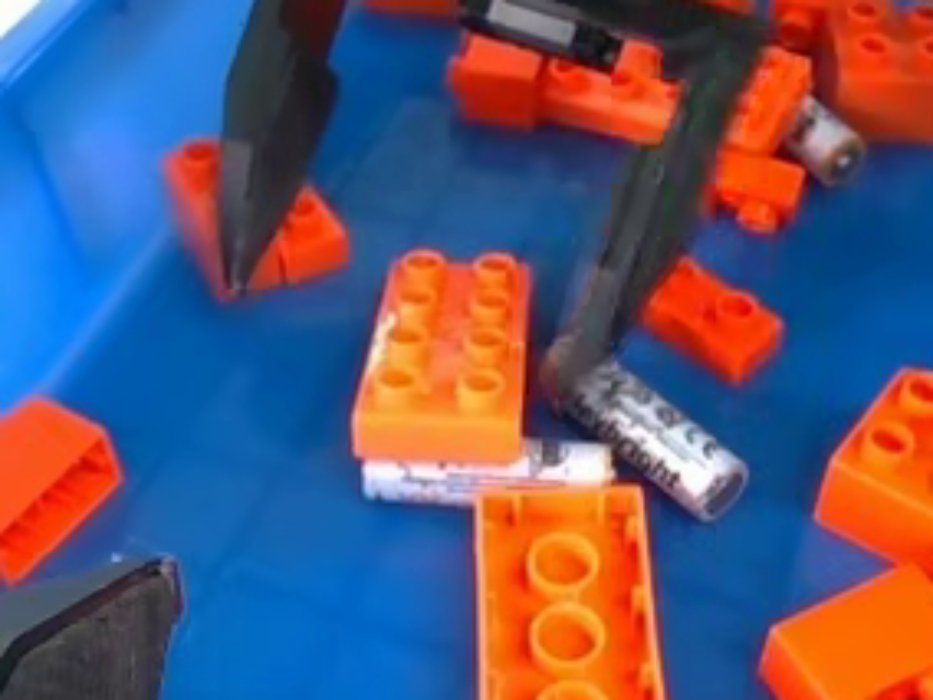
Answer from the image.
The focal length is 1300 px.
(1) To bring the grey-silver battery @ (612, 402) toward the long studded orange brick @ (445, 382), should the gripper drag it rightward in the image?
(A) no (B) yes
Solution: (A) no
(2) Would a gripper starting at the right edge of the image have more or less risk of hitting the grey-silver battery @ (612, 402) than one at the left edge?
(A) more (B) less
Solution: (A) more
